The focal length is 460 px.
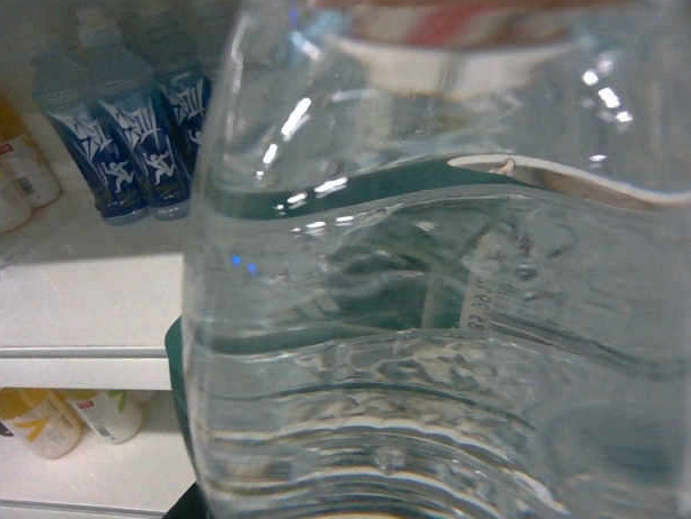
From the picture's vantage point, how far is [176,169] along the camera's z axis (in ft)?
1.751

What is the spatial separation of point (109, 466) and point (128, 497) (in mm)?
68

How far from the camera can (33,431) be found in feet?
2.058

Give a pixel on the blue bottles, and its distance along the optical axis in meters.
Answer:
(137, 138), 0.497 meters

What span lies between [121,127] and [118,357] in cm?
25.5

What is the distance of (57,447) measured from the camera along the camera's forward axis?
2.156 ft

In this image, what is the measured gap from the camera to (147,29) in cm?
48.8

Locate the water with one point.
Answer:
[434,357]

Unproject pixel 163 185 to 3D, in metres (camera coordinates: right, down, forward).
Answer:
(-0.210, -0.085, 0.529)

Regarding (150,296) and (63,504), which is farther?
(63,504)

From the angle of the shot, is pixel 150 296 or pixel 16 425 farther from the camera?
pixel 16 425

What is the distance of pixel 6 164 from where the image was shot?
620 mm

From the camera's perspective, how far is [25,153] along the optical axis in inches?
25.28

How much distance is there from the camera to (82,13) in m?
0.467

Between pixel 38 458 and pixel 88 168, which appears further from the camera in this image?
pixel 38 458

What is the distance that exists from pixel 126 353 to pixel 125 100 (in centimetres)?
26.5

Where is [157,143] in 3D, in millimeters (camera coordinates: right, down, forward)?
(-209, -129, 509)

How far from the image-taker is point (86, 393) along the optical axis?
23.82 inches

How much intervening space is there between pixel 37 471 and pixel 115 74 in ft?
1.867
